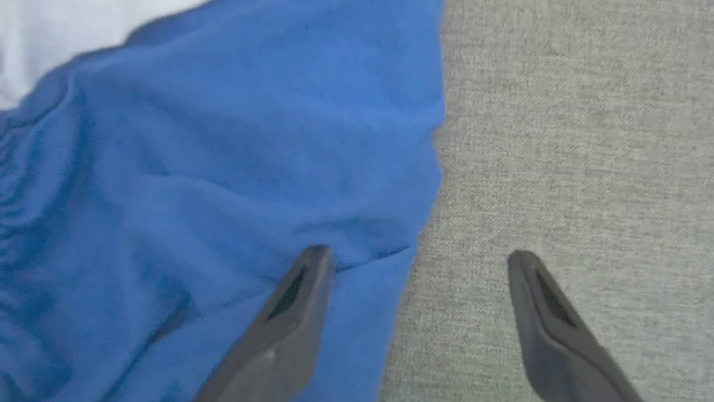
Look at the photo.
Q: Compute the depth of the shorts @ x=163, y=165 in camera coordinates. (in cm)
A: Depth: 12.4 centimetres.
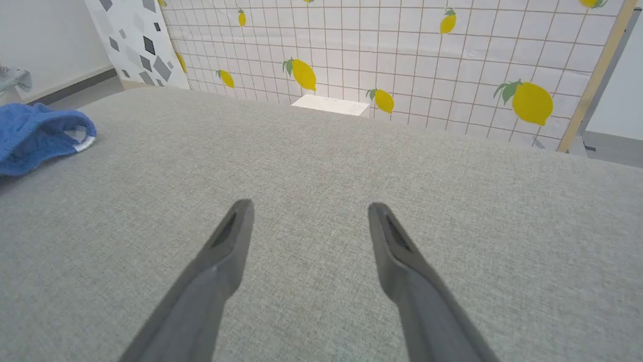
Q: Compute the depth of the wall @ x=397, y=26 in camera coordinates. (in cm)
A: Depth: 70.9 centimetres.
